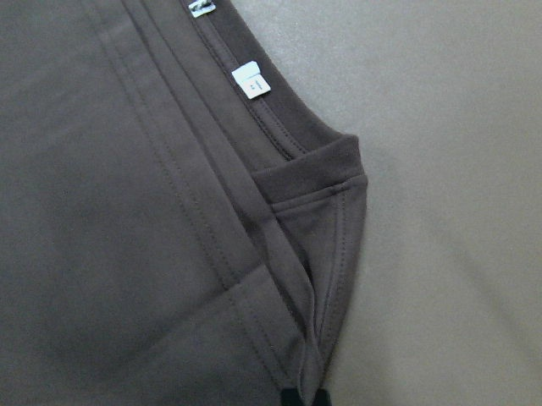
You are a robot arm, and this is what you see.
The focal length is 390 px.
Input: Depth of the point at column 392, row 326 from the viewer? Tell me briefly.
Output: Around 16.2 centimeters.
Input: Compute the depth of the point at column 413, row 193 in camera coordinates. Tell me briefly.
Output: Around 17.6 centimeters.
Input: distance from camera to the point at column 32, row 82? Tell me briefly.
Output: The camera is 20.8 centimeters from the point at column 32, row 82.
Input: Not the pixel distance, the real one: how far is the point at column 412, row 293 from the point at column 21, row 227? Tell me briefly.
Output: I'd say 18.1 centimeters.
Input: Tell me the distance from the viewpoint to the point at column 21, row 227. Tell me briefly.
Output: Roughly 18.6 centimeters.
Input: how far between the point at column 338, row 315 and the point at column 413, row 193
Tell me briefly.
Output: Roughly 6.4 centimeters.
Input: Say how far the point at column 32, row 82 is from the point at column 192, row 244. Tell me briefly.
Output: approx 12.8 centimeters
